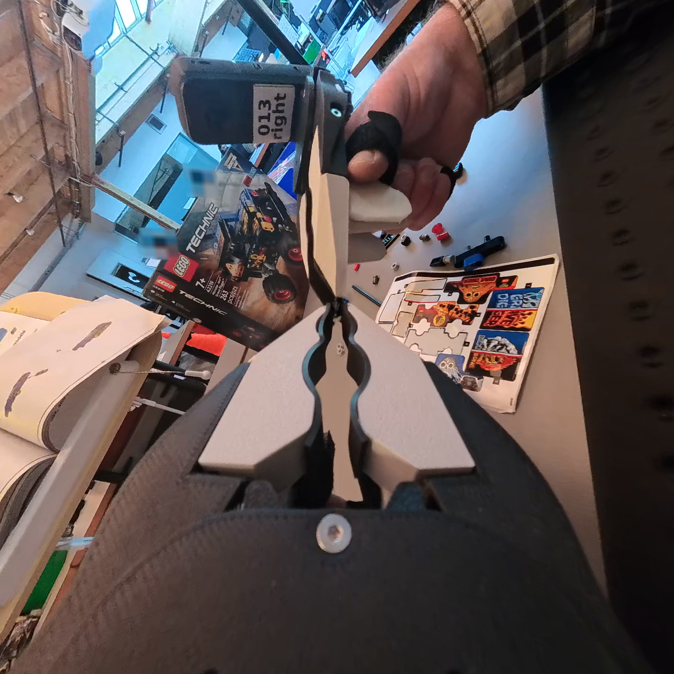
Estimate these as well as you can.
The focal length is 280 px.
Input: What's the length of the vector from pixel (x=143, y=482) to pixel (x=282, y=129)?
[a] 13.4cm
[b] 24.4cm
Output: b
Input: Tell which is farther away: pixel (x=582, y=111) or pixel (x=272, y=328).
[a] pixel (x=272, y=328)
[b] pixel (x=582, y=111)
Output: a
Input: the depth at pixel (x=282, y=129)?
[a] 21.5cm
[b] 31.7cm
[c] 14.5cm
Output: a
